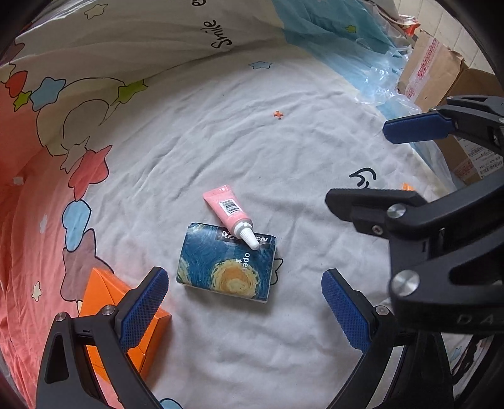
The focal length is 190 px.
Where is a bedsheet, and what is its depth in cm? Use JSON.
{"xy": [125, 121], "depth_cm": 20.5}
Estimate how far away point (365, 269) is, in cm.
13.4
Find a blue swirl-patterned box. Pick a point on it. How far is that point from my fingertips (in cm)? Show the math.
Where the fingertips would meet: at (244, 265), depth ≈ 13.1 cm
Blue swirl-patterned box: at (217, 261), depth ≈ 12.4 cm
Ahead = object depth - fingertip depth = 12.4 - 13.1 = -0.7 cm
Right of the fingertips ≈ -1.7 cm
Down from the fingertips ≈ -0.4 cm
Straight-line distance = sqrt(ahead^2 + right^2 + down^2) = sqrt((-0.7)^2 + (-1.7)^2 + (-0.4)^2) = 1.9 cm
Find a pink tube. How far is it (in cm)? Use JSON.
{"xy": [221, 199], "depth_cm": 14.8}
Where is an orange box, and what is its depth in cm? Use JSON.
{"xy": [105, 288], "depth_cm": 11.8}
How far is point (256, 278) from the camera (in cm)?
11.9
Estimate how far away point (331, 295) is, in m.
0.099
